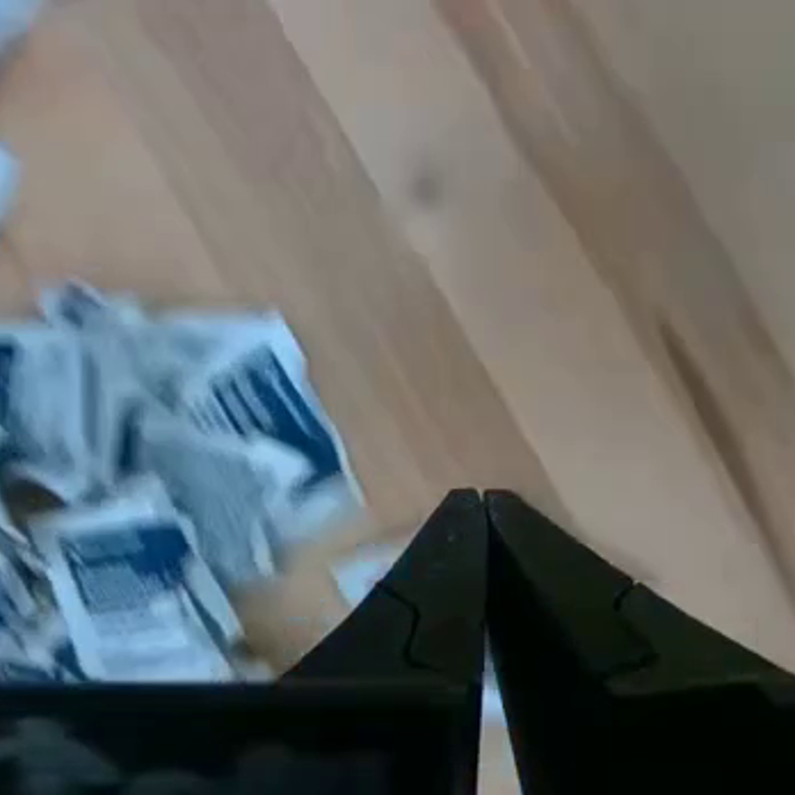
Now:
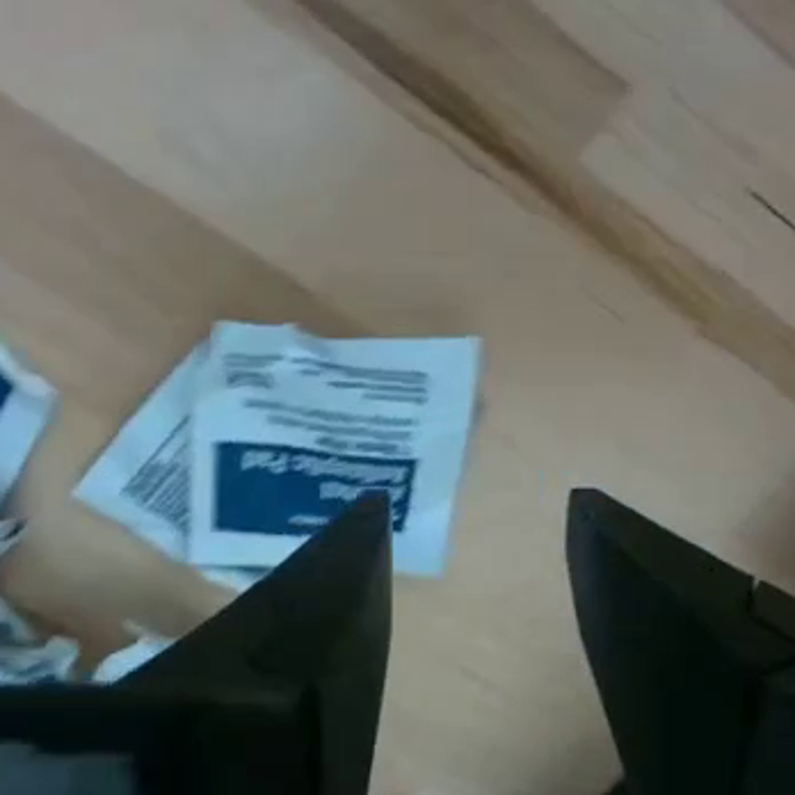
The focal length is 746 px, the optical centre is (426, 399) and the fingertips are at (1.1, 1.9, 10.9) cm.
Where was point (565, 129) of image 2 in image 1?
[791, 494]
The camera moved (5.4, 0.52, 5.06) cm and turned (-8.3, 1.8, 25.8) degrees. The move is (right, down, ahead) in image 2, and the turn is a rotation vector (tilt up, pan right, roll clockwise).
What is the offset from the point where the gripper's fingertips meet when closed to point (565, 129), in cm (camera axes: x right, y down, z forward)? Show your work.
Match in image 1: (791, 494)
Lens distortion: small
Without the rotation = (791, 494) rotated by (8.3, -1.8, -25.8) degrees = (747, 227)
Shift in x = 747 − 565 = 182 px
Pixels from centre = 747 − 426 = 321 px
Depth = (focal length × move right − pixels from centre × move ahead) / shift = (746 × 5.4 − 321 × 5.06) / 182 = (4028.4 − 1624.26) / 182 = 2404.14 / 182 = 13.2 cm
Right of the camera = (x − centre x) × depth / focal length = (565 − 426) × 13.2 / 746 = 2.5 cm
Down from the camera = (y − centre y) × depth / focal length = (129 − 399) × 13.2 / 746 = -4.8 cm
Offset = (right, down, depth) − fingertips = (2.5, -4.8, 13.2) − (1.1, 1.9, 10.9) = (1.4, -6.7, 2.3) cm
Is that point where the fingertips would close? no
